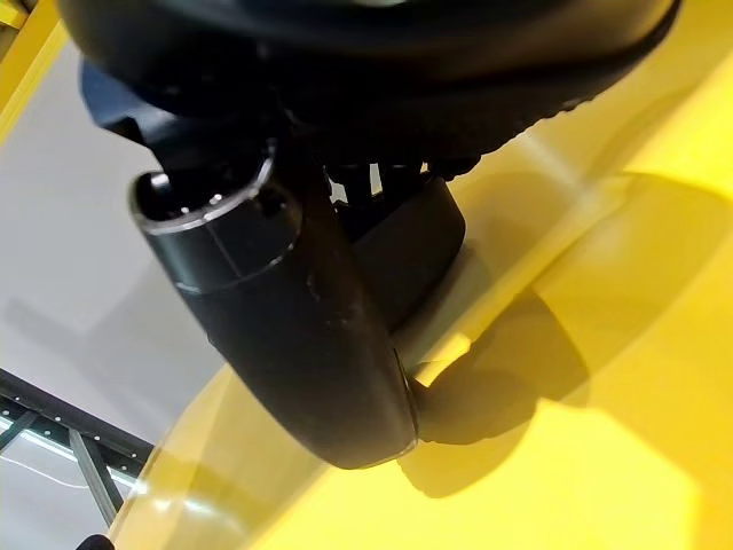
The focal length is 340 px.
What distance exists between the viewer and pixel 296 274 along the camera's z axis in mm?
61

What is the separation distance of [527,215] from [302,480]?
13.7 centimetres

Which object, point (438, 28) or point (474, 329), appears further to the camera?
point (474, 329)

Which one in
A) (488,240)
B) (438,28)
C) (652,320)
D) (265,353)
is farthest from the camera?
(488,240)

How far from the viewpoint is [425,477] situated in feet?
0.339

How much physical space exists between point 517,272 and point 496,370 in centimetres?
3.3

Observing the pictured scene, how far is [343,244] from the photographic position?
0.223ft

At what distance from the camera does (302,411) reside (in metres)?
0.076

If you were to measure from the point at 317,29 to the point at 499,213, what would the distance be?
0.371 ft

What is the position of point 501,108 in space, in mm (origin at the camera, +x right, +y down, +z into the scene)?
(21, -27, 53)

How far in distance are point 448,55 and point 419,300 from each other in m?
0.090

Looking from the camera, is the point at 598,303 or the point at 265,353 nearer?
the point at 265,353

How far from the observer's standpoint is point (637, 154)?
0.375 ft

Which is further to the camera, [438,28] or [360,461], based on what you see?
[360,461]

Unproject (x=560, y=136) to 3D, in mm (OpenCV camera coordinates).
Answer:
(80, -61, 143)

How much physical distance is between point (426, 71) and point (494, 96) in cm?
1.2

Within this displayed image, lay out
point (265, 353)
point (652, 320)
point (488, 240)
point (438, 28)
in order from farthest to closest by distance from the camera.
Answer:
point (488, 240) → point (652, 320) → point (265, 353) → point (438, 28)

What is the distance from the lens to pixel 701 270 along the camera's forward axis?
0.090m

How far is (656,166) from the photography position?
108 mm

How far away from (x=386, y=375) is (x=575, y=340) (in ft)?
0.191

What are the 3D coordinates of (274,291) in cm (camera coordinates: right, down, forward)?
(-1.6, 0.1, 6.0)

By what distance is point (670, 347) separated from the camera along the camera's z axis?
87 mm

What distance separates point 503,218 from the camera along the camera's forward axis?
136mm
